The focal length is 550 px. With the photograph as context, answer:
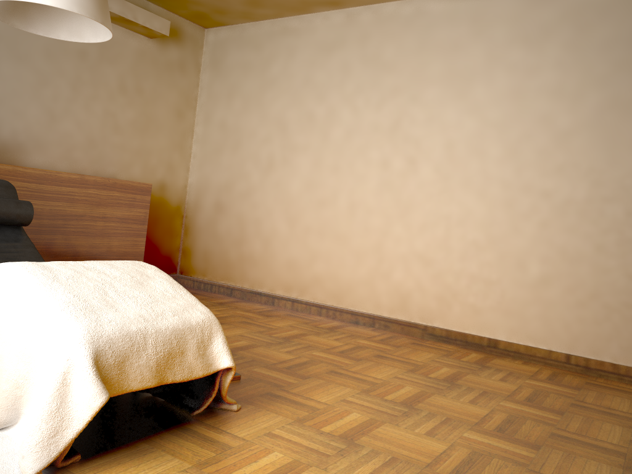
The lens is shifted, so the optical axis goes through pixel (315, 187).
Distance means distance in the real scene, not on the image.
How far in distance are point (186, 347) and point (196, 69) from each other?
3843 millimetres

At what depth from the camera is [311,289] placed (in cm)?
434

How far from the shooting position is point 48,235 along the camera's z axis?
3622mm

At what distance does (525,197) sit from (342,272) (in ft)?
4.80

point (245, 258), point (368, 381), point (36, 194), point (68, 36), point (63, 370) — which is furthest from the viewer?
point (245, 258)

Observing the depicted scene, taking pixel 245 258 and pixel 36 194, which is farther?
pixel 245 258

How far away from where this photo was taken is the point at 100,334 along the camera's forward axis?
5.27ft

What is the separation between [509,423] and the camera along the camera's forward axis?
225 centimetres

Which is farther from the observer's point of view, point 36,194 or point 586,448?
point 36,194

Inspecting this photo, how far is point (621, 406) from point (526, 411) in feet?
1.98

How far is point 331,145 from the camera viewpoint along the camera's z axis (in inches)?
172

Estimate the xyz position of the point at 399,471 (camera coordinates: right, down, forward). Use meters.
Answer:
(0.26, 0.89, 1.71)

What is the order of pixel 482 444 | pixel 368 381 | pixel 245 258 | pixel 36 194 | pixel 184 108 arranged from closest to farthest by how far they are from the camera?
pixel 482 444 → pixel 368 381 → pixel 36 194 → pixel 245 258 → pixel 184 108

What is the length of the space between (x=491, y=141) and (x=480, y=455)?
226 cm

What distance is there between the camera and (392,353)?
3254 mm

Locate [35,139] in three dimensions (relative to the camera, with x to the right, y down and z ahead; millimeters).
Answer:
(-2039, -350, 3962)

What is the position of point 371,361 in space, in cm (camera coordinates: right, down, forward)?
(31, 96, 302)

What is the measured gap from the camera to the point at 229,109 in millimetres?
5016

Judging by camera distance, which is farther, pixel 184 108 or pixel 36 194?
pixel 184 108

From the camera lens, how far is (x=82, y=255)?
3.83 meters

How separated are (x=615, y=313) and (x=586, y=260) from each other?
34cm

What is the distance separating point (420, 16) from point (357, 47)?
0.55m

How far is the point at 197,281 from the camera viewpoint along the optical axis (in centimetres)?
502
